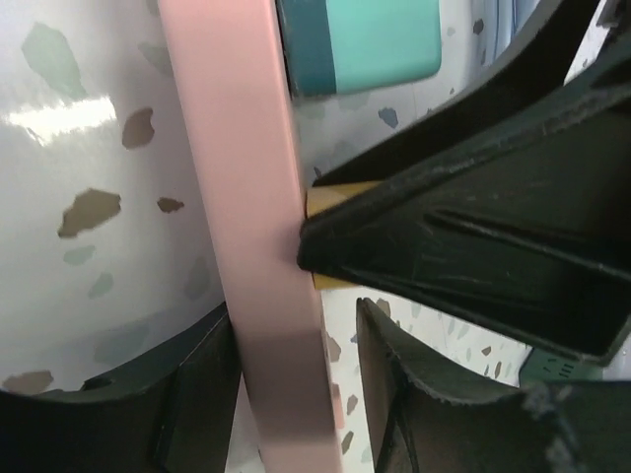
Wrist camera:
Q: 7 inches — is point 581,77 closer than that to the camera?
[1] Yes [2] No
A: 1
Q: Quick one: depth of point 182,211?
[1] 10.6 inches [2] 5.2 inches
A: 2
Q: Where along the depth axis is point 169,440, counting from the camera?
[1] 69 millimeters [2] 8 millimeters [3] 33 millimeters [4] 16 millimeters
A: 1
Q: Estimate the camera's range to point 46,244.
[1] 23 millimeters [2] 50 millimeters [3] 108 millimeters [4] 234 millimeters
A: 3
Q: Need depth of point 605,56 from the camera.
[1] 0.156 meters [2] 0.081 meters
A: 2
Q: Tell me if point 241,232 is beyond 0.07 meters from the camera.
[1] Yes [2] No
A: 1
